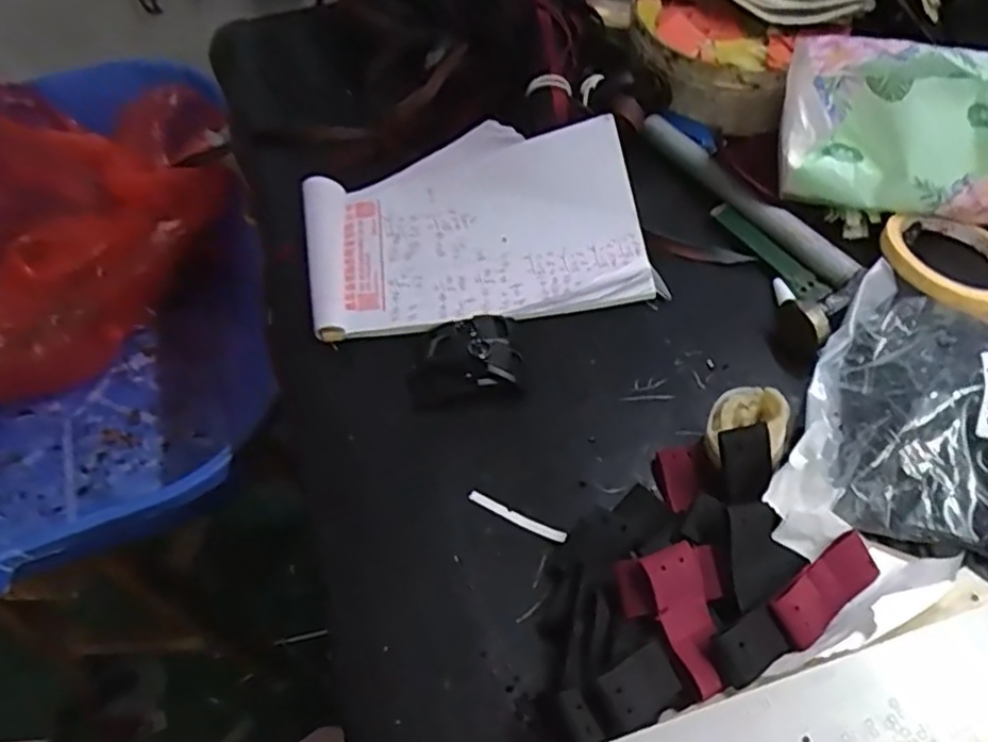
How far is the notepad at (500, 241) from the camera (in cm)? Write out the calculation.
Opposite edges: (305, 242), (635, 203)
Physical size: about 22.0 cm
Apparent size = sqrt((635 - 305)^2 + (242 - 203)^2) = 332 px
Focal length: about 700 px
Depth = focal length * physical size / apparent size = 700 * 22.0 / 332 = 46.4 cm
